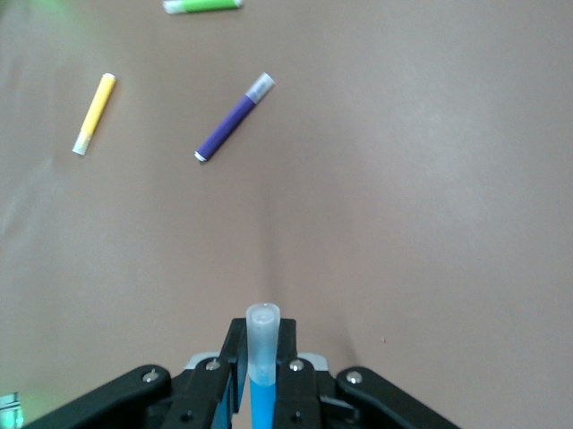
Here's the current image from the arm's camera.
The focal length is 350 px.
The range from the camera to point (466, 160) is 31.7 centimeters.
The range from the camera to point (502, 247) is 29.2 centimeters.
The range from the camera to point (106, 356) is 42.5 centimeters.
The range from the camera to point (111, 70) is 54.3 centimeters.
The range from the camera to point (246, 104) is 41.6 centimeters.
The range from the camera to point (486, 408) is 27.1 centimeters.
